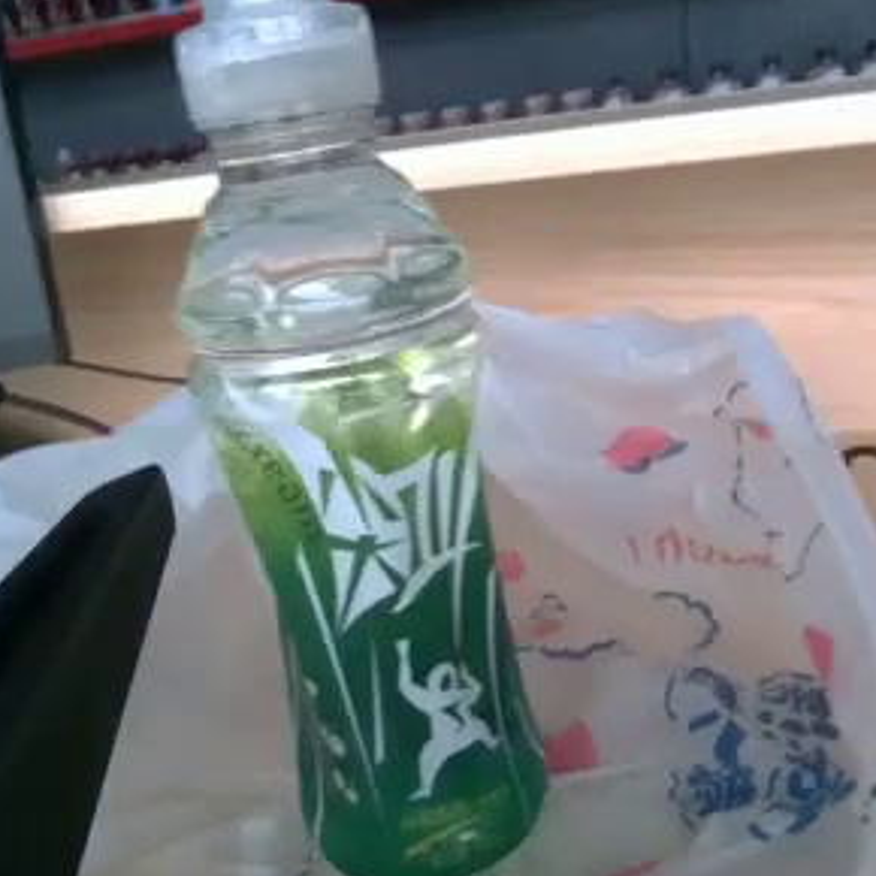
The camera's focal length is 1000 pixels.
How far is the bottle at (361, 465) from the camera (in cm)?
23.1
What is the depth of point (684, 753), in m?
0.32
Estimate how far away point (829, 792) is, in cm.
28.7
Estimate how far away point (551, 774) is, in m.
0.32
